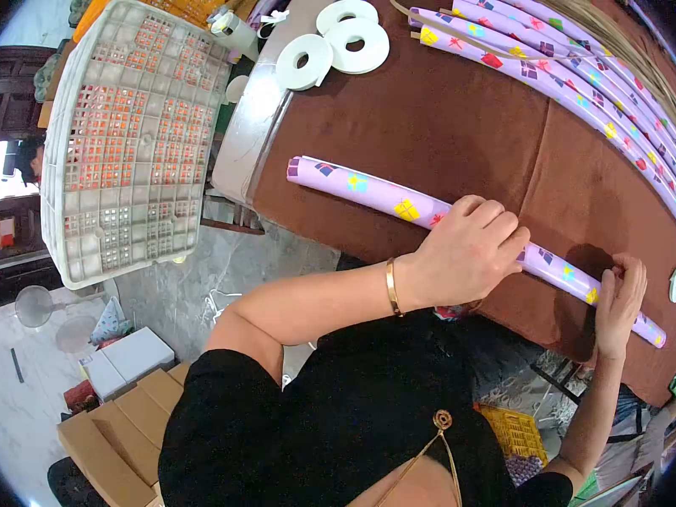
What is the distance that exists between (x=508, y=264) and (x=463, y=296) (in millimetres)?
53

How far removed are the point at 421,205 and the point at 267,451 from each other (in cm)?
38.1

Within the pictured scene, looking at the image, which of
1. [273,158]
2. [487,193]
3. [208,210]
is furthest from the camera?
[208,210]

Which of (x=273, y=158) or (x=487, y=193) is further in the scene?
(x=273, y=158)

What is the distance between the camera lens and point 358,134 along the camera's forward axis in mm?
270

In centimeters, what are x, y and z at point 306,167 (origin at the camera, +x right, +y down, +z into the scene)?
(-3.3, -9.3, 26.7)

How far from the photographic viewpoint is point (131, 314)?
1824 millimetres

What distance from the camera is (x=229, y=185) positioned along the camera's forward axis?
32.9cm

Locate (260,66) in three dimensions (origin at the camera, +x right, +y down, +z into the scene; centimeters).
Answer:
(-10.8, -26.7, 28.6)

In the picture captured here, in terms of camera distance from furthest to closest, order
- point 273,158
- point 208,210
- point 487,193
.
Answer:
point 208,210 → point 273,158 → point 487,193

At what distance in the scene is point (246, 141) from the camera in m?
0.31

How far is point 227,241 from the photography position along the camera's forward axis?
1.27m

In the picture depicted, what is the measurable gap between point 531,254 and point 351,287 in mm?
194

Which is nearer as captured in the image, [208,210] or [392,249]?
[392,249]

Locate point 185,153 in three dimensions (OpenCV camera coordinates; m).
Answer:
(-0.403, -0.265, 0.563)

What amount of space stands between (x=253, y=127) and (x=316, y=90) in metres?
0.10

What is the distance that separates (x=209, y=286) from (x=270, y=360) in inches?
52.07

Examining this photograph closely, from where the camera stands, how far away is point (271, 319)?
272 millimetres

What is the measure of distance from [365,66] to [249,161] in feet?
0.63

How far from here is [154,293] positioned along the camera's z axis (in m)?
1.65

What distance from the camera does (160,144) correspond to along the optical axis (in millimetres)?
473

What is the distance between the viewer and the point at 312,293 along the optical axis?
0.865 ft
